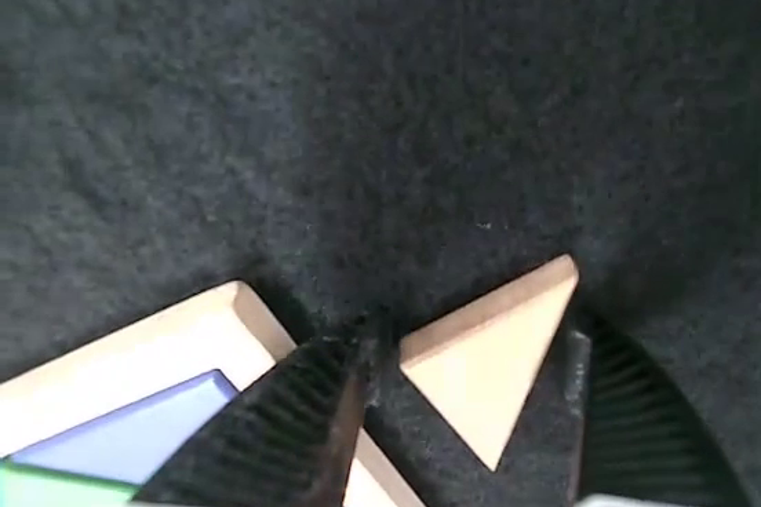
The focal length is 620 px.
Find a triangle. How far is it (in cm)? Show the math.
Pixel: (473, 361)
Edge pixels: (435, 321), (538, 366)
Size in the image = sqrt((538 - 435)^2 + (366 - 321)^2) = 112 px
True size ≈ 2.0 cm
Depth = focal length * true size / size in the image = 620 * 2.0 / 112 = 11.1 cm
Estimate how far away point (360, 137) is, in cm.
9.6
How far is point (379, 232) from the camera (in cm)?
10.5
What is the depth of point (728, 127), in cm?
9.6
